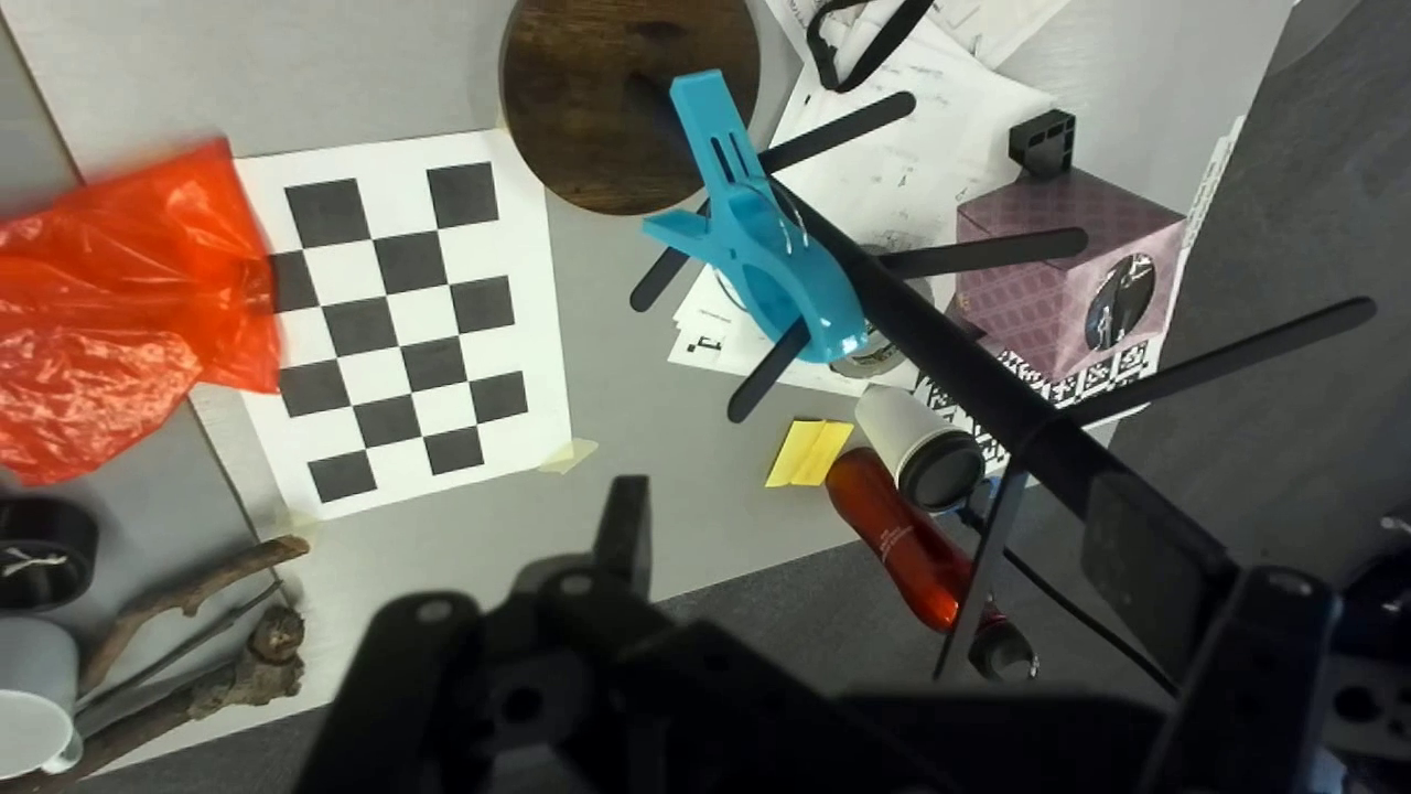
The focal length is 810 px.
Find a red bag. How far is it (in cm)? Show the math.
Pixel: (121, 288)
Edges: (70, 192), (159, 423)
Size in the image = √((159 - 70)² + (423 - 192)²) = 248 px
Actual size ≈ 13.9 cm
Depth = focal length × actual size / size in the image = 810 × 13.9 / 248 = 45.4 cm
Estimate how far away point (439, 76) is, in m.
0.469
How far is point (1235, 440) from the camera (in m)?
2.708
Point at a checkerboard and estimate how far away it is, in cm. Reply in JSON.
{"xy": [404, 320], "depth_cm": 54.5}
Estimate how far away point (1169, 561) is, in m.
0.130
